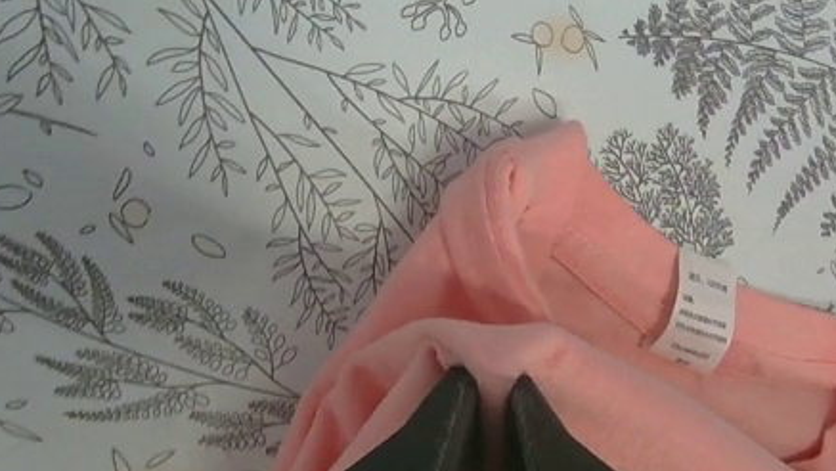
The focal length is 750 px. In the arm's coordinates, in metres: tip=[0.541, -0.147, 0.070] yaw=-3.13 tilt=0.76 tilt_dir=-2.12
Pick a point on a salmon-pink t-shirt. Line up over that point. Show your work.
Salmon-pink t-shirt: pixel (785, 408)
Spot straight below the gripper: (488, 386)
Offset right in the image: about 0.130 m
Offset up in the image: about -0.045 m
Image right, in the arm's axes = (cos(yaw), sin(yaw)) = (cos(-3.13), sin(-3.13)) = (-1.000, -0.012)
Image up, in the arm's axes = (-sin(yaw), cos(yaw)) = (0.012, -1.000)
Move = offset right * image right + offset up * image up = 0.130 * (-1.000, -0.012) + (-0.045) * (0.012, -1.000) = (-0.131, 0.043) m
Goal = tip + move = (0.541, -0.147) + (-0.131, 0.043) = (0.410, -0.104) m
Distance to move = sqrt((-0.131)^2 + 0.043^2) = 0.138 m
Lined up to begin with (within 0.02 m)? 0.138 >= 0.02, so no
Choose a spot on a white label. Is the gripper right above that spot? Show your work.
White label: pixel (695, 337)
Spot straight below the gripper: (488, 386)
Offset right in the image: about 0.085 m
Offset up in the image: about -0.012 m, after correcting for the viewing angle (in raw pixels, the point is above the landing spot)
Image right, in the arm's axes = (cos(yaw), sin(yaw)) = (cos(-3.13), sin(-3.13)) = (-1.000, -0.012)
Image up, in the arm's axes = (-sin(yaw), cos(yaw)) = (0.012, -1.000)
Move = offset right * image right + offset up * image up = 0.085 * (-1.000, -0.012) + (-0.012) * (0.012, -1.000) = (-0.085, 0.011) m
Goal = tip + move = (0.541, -0.147) + (-0.085, 0.011) = (0.456, -0.136) m
Distance to move = sqrt((-0.085)^2 + 0.011^2) = 0.086 m
Lined up (within 0.02 m)? 0.086 >= 0.02, so no
